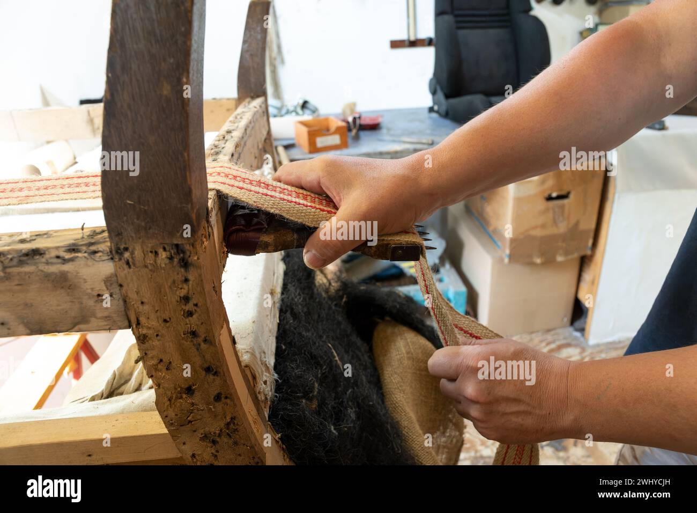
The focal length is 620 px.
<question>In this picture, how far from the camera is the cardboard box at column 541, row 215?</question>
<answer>It's about 185.8 cm away.</answer>
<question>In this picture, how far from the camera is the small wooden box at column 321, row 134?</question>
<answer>It's about 197.0 cm away.</answer>
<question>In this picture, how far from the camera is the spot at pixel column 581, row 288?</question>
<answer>It's about 206.4 cm away.</answer>
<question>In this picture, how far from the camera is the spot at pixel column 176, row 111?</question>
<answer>It's about 73.0 cm away.</answer>
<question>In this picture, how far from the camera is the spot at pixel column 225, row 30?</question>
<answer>It's about 276.5 cm away.</answer>
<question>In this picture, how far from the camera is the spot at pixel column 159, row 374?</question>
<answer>It's about 81.4 cm away.</answer>
